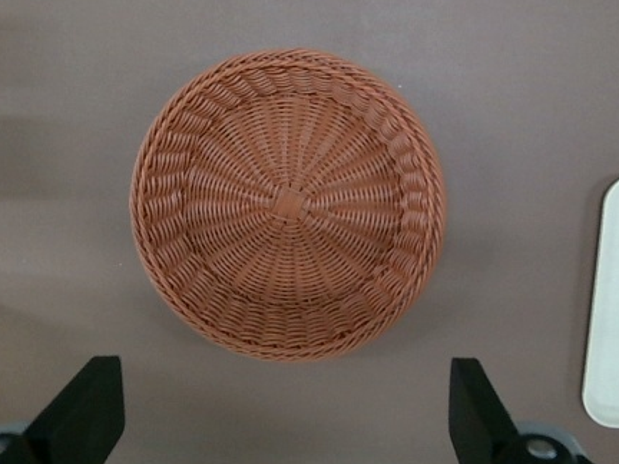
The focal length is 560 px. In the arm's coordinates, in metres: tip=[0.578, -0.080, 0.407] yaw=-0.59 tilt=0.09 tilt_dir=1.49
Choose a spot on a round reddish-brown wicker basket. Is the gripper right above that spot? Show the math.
Round reddish-brown wicker basket: pixel (288, 196)
Spot straight below the gripper: (336, 205)
Offset right in the image ~ -0.048 m
Offset up in the image ~ 0.009 m
Image right, in the arm's axes = (cos(yaw), sin(yaw)) = (cos(-0.59), sin(-0.59)) = (0.831, -0.556)
Image up, in the arm's axes = (-sin(yaw), cos(yaw)) = (0.556, 0.831)
Move = offset right * image right + offset up * image up = -0.048 * (0.831, -0.556) + 0.009 * (0.556, 0.831) = (-0.035, 0.034) m
New position = tip + move = (0.578, -0.080) + (-0.035, 0.034) = (0.543, -0.046) m
Distance to move = sqrt((-0.035)**2 + 0.034**2) = 0.049 m
Lined up (within 0.02 m)? 0.049 >= 0.02, so no
